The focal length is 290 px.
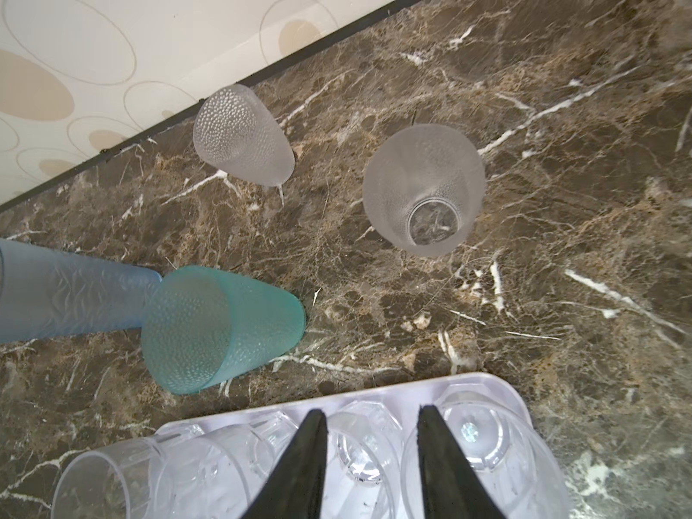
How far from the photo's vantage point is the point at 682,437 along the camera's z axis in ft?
0.597

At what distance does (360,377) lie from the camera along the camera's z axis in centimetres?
27.4

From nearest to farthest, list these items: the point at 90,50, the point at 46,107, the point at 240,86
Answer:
the point at 240,86 → the point at 90,50 → the point at 46,107

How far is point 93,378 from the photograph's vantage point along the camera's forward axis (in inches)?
15.88

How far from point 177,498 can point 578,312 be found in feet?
1.100

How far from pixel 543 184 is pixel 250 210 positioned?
0.304 meters

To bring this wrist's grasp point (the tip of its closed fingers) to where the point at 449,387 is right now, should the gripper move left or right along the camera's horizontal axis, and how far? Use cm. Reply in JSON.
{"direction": "right", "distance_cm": 7.8}

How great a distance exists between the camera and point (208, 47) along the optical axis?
379mm

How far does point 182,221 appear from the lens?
0.388 meters

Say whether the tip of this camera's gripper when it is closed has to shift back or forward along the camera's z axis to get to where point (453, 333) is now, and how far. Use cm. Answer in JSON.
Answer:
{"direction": "forward", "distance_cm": 15.4}

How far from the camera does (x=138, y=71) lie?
0.396 metres

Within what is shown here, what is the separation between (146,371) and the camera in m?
0.372

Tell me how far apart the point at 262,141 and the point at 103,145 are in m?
0.379

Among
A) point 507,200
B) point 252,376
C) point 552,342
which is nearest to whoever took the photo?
point 552,342

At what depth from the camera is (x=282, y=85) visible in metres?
0.363

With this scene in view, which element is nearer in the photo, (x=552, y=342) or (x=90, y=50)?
(x=552, y=342)

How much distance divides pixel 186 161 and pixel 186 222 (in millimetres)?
79

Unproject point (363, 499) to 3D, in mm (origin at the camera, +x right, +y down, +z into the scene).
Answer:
(17, 196, 254)

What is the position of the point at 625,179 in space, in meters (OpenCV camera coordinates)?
(0.228, -0.061, 0.216)

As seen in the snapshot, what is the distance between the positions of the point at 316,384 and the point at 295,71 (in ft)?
1.108

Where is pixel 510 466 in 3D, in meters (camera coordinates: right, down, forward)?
(0.128, 0.150, 0.215)

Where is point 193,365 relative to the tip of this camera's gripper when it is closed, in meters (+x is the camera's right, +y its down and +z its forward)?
(-0.108, 0.016, 0.109)

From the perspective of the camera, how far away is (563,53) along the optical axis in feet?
0.813

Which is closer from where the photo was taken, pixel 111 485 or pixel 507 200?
pixel 507 200

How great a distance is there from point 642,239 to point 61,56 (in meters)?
0.615

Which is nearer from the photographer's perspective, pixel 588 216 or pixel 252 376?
pixel 588 216

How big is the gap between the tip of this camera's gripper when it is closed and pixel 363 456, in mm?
200
